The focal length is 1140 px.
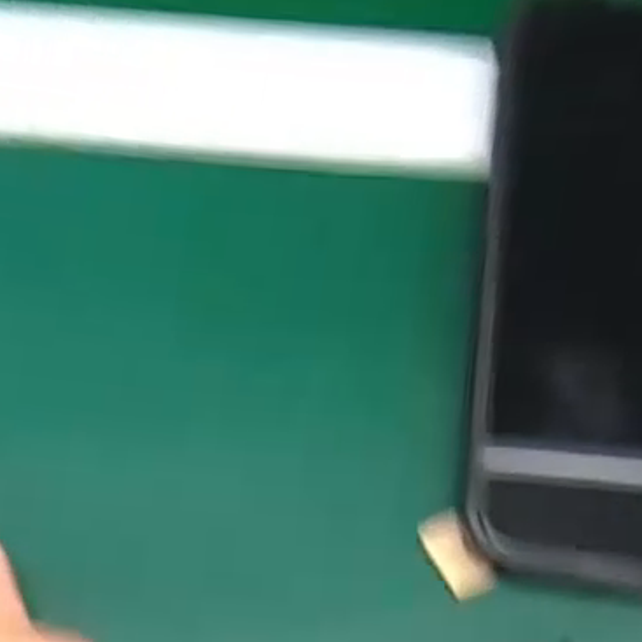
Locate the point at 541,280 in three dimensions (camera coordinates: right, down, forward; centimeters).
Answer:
(5.2, -0.9, 28.1)

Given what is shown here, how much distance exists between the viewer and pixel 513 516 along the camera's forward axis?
0.836 ft

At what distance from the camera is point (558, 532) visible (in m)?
0.25

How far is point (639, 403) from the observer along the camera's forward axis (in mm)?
267

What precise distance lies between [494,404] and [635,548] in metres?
0.04

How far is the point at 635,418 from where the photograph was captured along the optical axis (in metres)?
0.27

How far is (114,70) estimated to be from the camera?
314 millimetres

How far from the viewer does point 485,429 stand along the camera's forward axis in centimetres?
26.3

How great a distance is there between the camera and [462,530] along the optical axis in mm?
256

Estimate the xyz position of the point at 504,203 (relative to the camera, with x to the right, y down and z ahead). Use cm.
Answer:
(4.4, -2.8, 29.1)

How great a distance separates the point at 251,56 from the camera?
32.2 cm

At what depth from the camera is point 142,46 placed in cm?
31.8

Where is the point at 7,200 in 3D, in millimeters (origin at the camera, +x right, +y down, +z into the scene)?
(-81, -31, 291)
